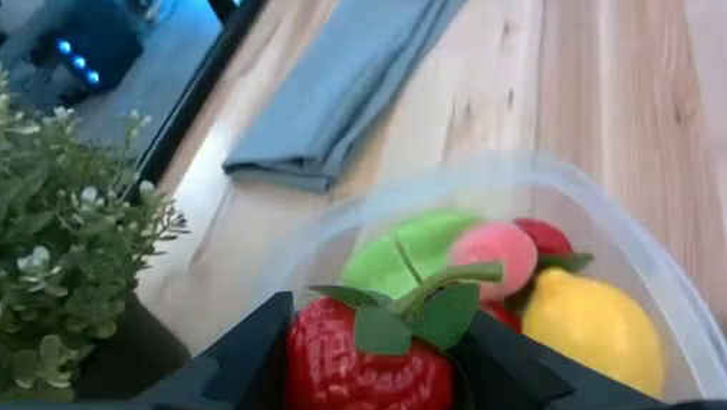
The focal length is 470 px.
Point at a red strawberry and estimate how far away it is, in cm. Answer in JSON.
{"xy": [368, 402], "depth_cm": 7.6}
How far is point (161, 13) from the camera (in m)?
3.385
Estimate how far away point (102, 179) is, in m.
0.194
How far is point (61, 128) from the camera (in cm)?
20.4
